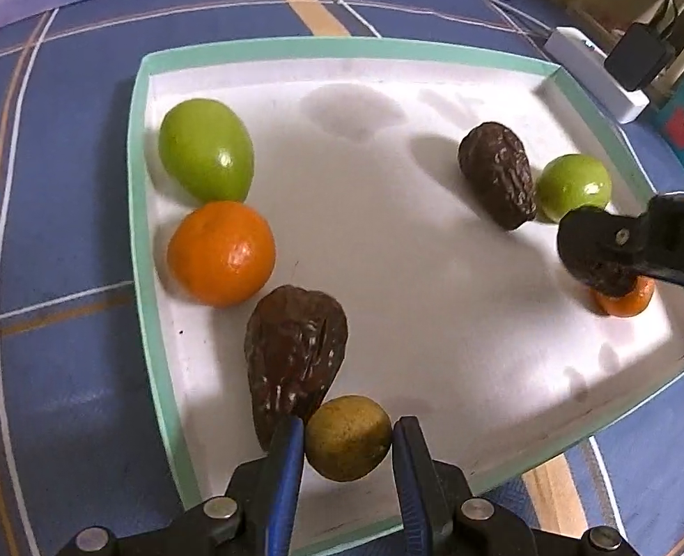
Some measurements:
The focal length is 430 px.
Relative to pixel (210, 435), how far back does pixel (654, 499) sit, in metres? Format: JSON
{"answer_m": 0.021}
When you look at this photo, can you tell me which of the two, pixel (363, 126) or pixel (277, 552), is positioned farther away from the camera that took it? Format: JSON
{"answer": "pixel (363, 126)"}
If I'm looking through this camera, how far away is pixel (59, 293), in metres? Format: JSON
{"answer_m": 0.150}
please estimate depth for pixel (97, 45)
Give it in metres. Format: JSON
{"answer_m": 0.226}
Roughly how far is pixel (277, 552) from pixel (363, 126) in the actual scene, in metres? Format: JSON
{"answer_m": 0.209}
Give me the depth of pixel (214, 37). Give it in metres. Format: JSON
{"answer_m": 0.243}
